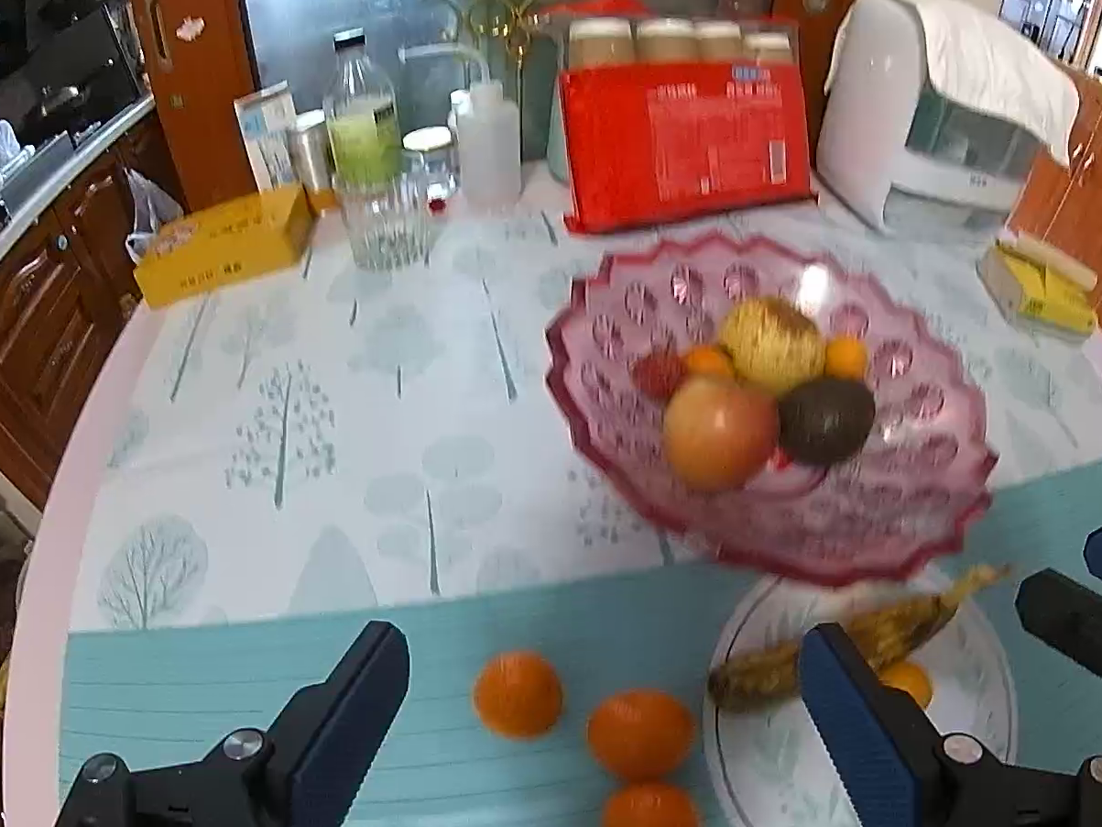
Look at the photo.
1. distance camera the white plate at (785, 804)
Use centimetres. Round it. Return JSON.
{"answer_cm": 23}
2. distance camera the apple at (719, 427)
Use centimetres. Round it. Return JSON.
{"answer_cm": 29}
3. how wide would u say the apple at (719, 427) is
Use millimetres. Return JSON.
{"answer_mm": 63}
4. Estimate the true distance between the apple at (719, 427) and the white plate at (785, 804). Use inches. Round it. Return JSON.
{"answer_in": 8}
